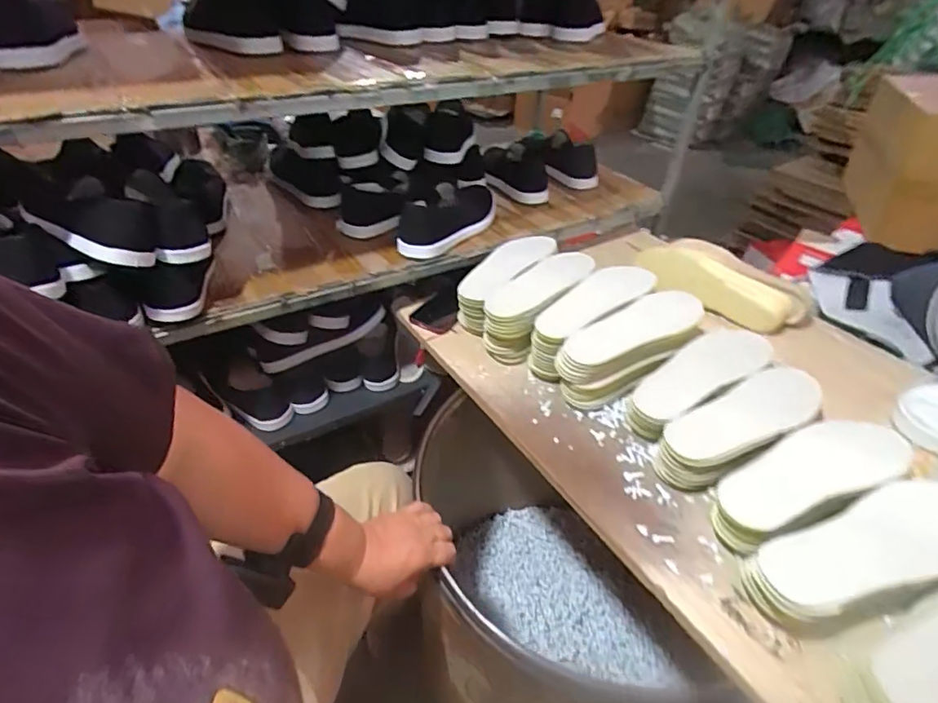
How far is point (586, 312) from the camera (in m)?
0.765
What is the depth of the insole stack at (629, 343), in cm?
75.8
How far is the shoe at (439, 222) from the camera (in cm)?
97.4
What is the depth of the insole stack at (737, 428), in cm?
66.2
